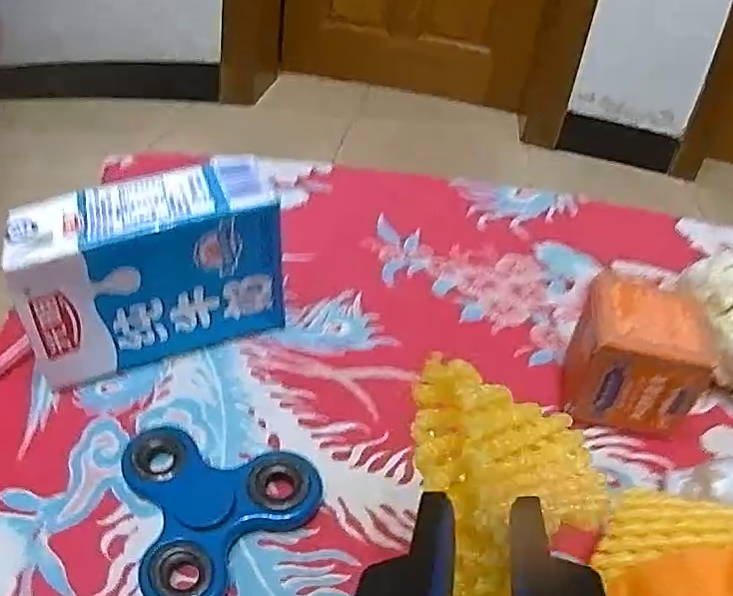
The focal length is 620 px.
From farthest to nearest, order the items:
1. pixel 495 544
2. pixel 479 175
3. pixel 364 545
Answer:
pixel 479 175, pixel 364 545, pixel 495 544

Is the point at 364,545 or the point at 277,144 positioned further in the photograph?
the point at 277,144

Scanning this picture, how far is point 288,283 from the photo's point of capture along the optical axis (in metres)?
0.287

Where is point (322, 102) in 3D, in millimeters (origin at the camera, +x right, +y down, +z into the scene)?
(-147, -580, 1769)

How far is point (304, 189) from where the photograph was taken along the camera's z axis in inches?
13.84

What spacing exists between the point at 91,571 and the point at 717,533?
198mm

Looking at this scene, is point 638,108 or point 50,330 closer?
point 50,330

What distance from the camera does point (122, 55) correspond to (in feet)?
5.502

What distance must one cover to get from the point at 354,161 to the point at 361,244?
1.242 metres

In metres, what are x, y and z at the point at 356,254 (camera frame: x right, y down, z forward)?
(-0.005, -0.022, 0.307)

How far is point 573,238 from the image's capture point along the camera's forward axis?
1.093ft

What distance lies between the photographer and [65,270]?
20.1cm

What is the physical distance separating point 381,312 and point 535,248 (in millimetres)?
102

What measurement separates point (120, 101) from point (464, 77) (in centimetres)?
107.0

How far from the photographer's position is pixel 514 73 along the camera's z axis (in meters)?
1.729

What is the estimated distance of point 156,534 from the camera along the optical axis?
0.612ft

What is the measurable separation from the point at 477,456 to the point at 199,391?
5.12 inches

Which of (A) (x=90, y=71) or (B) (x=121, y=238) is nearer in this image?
(B) (x=121, y=238)

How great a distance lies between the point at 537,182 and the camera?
151.5cm

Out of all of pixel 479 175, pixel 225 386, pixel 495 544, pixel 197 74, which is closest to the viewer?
pixel 495 544

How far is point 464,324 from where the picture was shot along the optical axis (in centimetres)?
27.1

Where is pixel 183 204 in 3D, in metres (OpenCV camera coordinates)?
(-0.068, -0.035, 0.219)

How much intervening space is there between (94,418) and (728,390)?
0.906 feet
